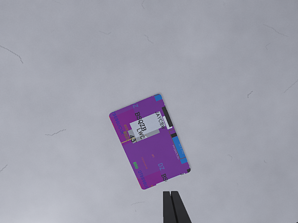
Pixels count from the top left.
The camera is separated from the spot at pixel (127,36) by 17.8 centimeters.
Of the spot at pixel (118,4) and the spot at pixel (144,197), the one farther from the camera is the spot at pixel (144,197).
The depth of the spot at pixel (173,84) is 18.5 centimeters.
